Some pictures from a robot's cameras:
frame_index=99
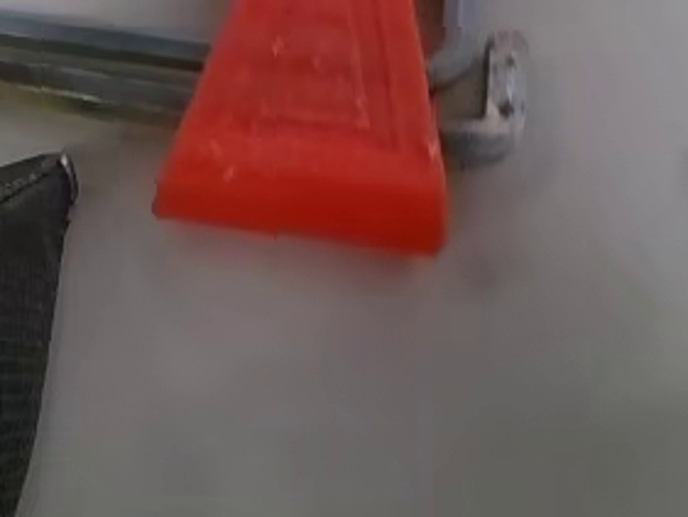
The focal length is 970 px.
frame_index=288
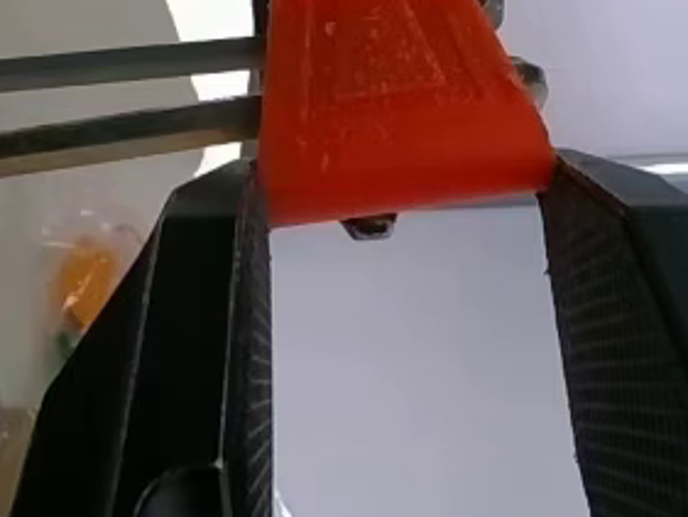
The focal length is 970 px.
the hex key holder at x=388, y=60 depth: 0.106m
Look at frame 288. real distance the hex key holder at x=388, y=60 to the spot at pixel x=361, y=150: 0.014m
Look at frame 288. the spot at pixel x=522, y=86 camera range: 0.102m
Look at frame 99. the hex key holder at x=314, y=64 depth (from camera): 0.099m
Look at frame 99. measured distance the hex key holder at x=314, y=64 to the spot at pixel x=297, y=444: 0.038m
